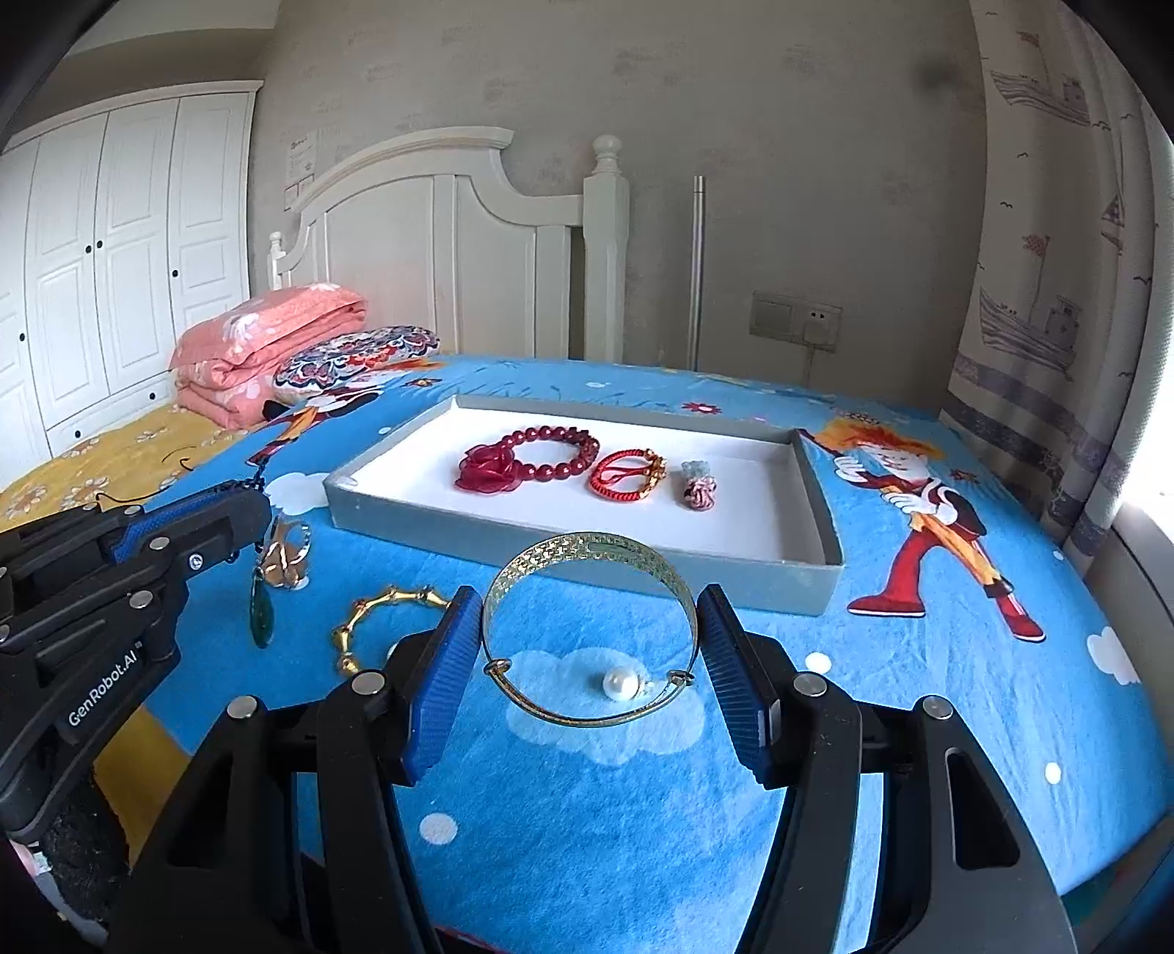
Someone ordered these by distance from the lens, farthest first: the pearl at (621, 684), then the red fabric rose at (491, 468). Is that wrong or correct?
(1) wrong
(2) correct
1
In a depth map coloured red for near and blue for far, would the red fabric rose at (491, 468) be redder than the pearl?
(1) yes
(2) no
2
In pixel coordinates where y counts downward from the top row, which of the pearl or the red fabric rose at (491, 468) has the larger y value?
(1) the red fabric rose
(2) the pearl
2
